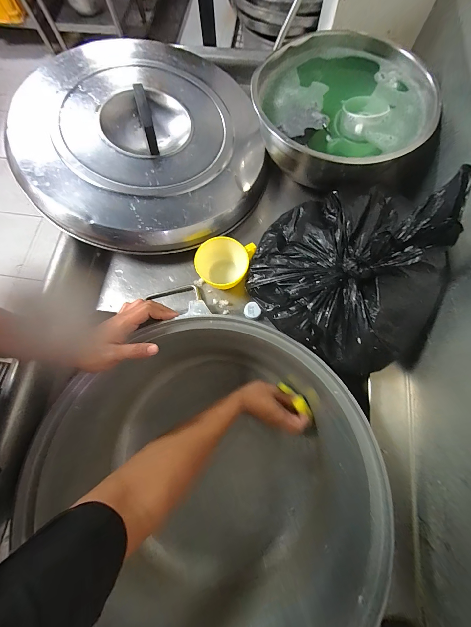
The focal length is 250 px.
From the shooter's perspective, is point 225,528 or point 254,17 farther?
point 254,17

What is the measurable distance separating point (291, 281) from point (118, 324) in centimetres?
27.2

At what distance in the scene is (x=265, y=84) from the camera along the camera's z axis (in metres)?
0.470

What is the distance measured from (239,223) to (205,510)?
0.611m

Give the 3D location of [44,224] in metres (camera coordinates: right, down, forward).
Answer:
(-1.150, -0.535, 1.497)

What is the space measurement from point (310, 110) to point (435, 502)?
0.651 m

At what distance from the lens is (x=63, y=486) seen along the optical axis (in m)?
0.385

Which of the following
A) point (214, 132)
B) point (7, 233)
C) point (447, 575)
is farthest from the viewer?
point (7, 233)

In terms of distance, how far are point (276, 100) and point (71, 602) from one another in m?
0.737

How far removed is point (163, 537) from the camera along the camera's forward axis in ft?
1.651

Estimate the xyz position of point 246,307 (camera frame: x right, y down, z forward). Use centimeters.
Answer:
(2.0, -1.1, 44.0)

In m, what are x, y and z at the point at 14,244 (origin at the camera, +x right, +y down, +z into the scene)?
(-1.329, -0.415, 1.493)

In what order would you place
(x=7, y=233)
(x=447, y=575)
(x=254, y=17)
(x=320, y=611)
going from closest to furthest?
(x=447, y=575)
(x=320, y=611)
(x=254, y=17)
(x=7, y=233)

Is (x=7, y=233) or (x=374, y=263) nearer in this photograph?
(x=374, y=263)

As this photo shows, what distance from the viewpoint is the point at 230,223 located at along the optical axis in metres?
0.473

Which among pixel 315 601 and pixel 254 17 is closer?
pixel 315 601

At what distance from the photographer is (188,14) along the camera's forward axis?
6.201ft

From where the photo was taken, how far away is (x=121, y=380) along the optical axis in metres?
0.482

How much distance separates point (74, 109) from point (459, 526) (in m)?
0.889

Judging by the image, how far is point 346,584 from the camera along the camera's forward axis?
0.351 metres

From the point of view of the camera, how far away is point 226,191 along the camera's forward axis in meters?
0.457

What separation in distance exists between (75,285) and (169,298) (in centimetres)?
19.8

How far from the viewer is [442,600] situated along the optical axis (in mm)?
302
